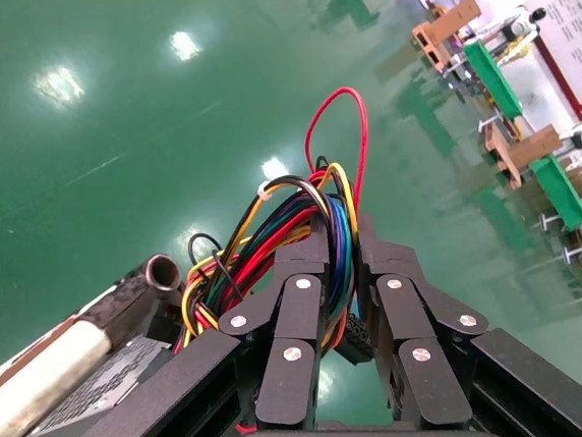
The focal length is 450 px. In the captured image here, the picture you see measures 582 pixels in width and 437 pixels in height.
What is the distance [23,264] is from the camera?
1.159 metres

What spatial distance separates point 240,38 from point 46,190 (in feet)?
5.041

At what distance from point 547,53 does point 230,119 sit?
3.503 metres

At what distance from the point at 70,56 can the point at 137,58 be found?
0.287 meters

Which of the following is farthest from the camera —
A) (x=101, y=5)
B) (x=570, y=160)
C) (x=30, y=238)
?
(x=570, y=160)

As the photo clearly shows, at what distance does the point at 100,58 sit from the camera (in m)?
1.654

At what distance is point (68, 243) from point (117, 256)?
0.461 feet

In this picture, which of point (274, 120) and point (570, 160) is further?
point (570, 160)

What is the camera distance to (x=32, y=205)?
1.241 m

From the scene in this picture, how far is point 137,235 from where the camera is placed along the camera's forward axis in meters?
1.433

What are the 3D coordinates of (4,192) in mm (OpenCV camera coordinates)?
(-757, -70, 1205)

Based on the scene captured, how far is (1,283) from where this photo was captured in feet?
3.624

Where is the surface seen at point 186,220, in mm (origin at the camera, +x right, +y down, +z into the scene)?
(-369, 8, 1600)

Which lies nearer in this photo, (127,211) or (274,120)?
(127,211)

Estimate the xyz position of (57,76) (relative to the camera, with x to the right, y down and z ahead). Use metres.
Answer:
(-0.763, -0.463, 1.485)

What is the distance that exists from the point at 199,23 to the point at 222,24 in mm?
186

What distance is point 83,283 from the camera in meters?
1.245

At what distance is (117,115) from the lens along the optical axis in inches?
62.61

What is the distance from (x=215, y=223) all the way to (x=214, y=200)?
0.350ft

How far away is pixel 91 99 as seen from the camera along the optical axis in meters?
1.543

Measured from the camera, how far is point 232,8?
99.32 inches

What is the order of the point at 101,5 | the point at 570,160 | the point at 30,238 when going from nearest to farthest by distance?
1. the point at 30,238
2. the point at 101,5
3. the point at 570,160
